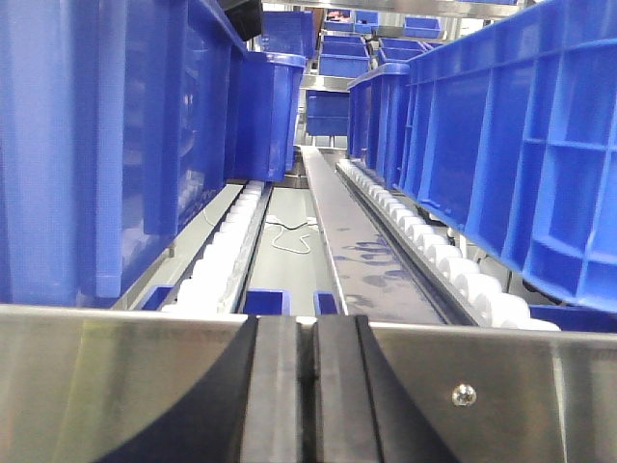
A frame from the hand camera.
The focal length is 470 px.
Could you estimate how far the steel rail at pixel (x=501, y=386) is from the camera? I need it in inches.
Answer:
Around 7.5 inches.
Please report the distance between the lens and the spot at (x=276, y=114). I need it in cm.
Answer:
Looks like 67.5 centimeters.
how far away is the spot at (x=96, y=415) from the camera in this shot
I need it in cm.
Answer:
The spot at (x=96, y=415) sits about 18.7 centimeters away.
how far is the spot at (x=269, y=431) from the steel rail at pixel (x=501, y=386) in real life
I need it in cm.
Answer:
About 14.3 centimeters apart.
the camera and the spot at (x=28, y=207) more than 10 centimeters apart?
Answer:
Yep.
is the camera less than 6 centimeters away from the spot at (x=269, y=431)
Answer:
Nope.
